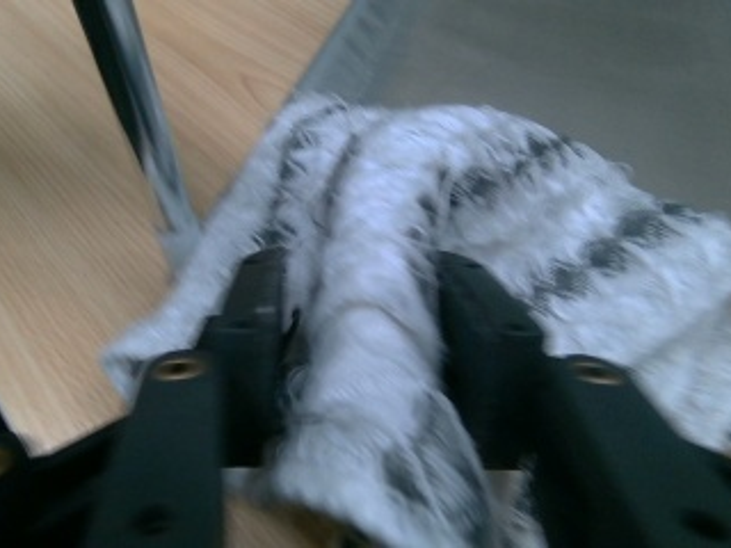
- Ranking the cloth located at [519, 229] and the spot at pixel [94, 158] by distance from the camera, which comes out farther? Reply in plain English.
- As for the cloth located at [519, 229] and the spot at pixel [94, 158], the farther away is the spot at pixel [94, 158].
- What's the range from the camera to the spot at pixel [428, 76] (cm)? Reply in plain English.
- In this image, the depth of the spot at pixel [428, 76] is roughly 22.6 cm.
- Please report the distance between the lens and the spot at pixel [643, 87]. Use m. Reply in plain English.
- From the lens, the spot at pixel [643, 87] is about 0.233 m away.
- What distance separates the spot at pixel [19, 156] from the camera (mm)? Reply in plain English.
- Measured from the camera, the spot at pixel [19, 156] is 172 mm away.
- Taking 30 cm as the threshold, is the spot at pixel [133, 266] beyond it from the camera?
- No.
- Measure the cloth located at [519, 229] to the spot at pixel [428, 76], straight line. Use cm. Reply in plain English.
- Straight-line distance, the cloth located at [519, 229] to the spot at pixel [428, 76]: 13.2 cm.
